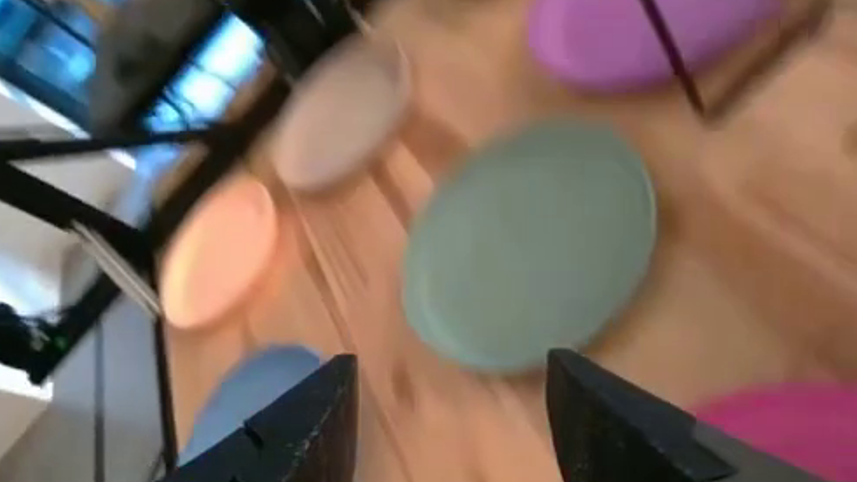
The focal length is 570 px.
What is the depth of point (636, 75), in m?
0.383
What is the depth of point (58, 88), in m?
3.170
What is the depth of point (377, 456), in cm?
40.3
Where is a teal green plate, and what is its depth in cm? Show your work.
Location: (531, 241)
Edge pixels: (432, 346), (630, 149)
Apparent span = √((630 − 432)² + (346 − 149)²) = 279 px
Real span ≈ 18.4 cm
Distance = focal length × real span / apparent span = 570 × 18.4 / 279 = 37.6 cm
